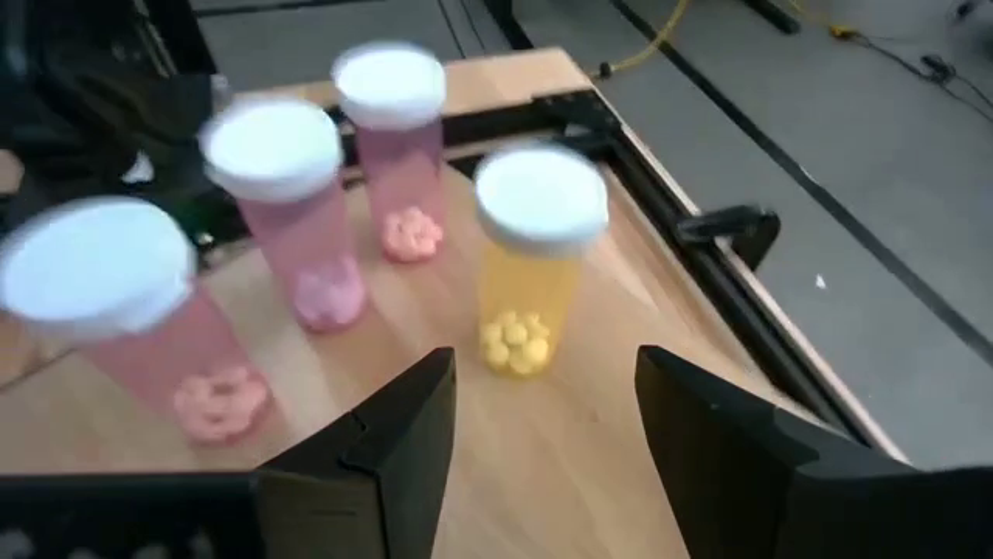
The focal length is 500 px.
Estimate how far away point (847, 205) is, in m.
1.700
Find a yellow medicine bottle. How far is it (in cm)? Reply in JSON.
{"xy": [539, 184], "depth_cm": 10.1}
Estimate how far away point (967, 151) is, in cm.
193.6
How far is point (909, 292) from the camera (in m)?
1.489
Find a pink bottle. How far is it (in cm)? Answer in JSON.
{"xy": [388, 75], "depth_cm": 12.1}
